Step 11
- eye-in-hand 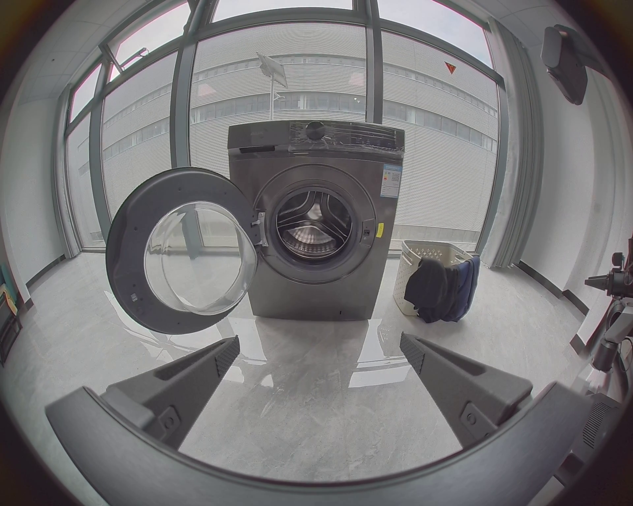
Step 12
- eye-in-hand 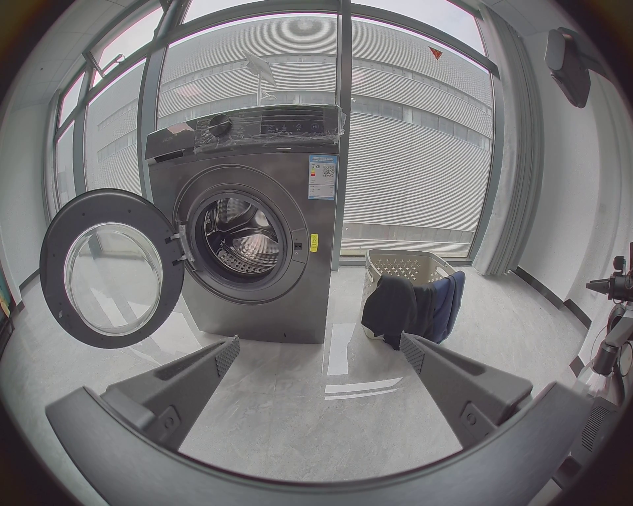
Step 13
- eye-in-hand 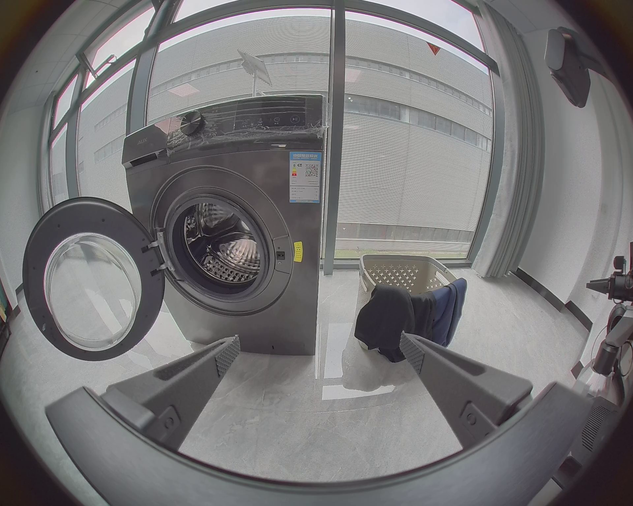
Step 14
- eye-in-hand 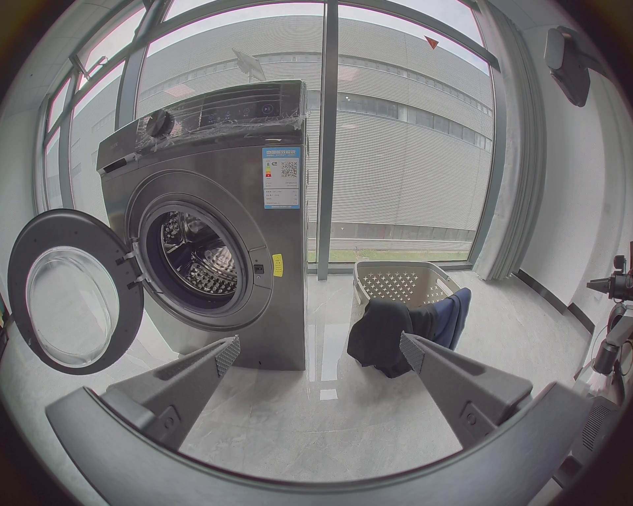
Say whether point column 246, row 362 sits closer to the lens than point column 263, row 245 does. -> No
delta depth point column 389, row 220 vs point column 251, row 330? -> The range offset of point column 389, row 220 beyond point column 251, row 330 is 0.70 m.
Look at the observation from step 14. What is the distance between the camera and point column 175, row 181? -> Relative to the camera, point column 175, row 181 sits at a depth of 0.28 m.
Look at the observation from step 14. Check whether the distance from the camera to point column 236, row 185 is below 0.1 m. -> No
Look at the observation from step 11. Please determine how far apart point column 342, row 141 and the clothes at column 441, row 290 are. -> In the real scene, point column 342, row 141 and the clothes at column 441, row 290 are separated by 0.73 m, point to point.
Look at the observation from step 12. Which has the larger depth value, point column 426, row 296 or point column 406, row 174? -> Of point column 426, row 296 and point column 406, row 174, the one farther from the camera is point column 406, row 174.
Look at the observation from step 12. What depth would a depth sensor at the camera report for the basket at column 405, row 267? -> The estimated depth of the basket at column 405, row 267 from the camera is 0.81 m.
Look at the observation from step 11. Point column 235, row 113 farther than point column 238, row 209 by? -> Subtracting the depth of point column 238, row 209 from that of point column 235, row 113 gives 0.51 m.
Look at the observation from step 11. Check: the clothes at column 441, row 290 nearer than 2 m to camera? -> Yes
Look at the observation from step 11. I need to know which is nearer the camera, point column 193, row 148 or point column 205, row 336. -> Of point column 193, row 148 and point column 205, row 336, the one in front from the camera's view is point column 205, row 336.
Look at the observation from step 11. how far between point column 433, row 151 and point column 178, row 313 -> Point column 178, row 313 lies at a distance from point column 433, row 151 of about 1.84 m.
